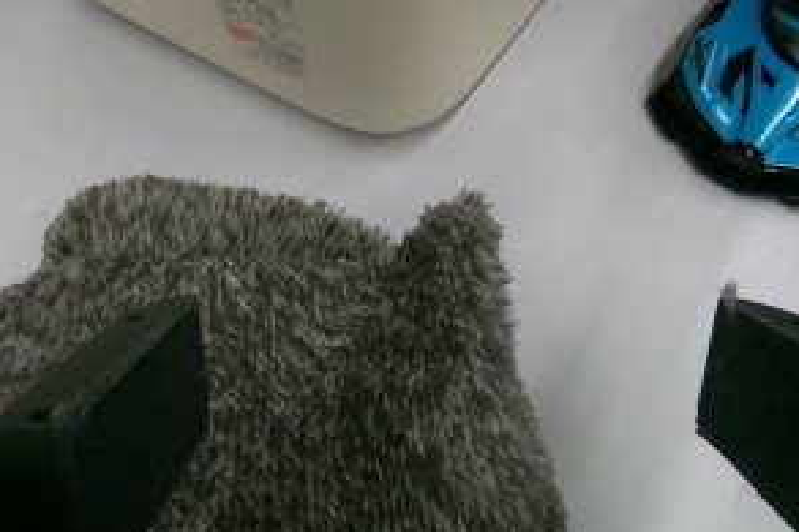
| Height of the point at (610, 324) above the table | 0.0 cm |
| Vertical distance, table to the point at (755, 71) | 2.1 cm |
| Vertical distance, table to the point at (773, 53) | 2.3 cm |
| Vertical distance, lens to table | 16.0 cm |
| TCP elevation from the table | 5.2 cm |
